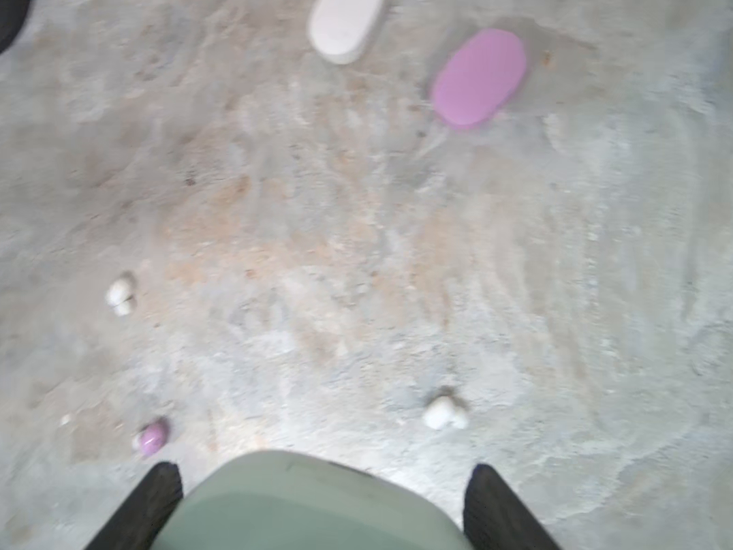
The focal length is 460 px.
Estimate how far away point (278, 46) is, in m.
0.344
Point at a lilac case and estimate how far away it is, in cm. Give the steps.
Location: (481, 75)
Edge pixels: (455, 52), (504, 102)
Size in pixels = √((504 − 455)² + (102 − 52)²) = 70 px
Real size ≈ 4.2 cm
Depth = focal length × real size / size in pixels = 460 × 4.2 / 70 = 27.6 cm
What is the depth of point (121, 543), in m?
0.070
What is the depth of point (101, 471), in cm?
37.1
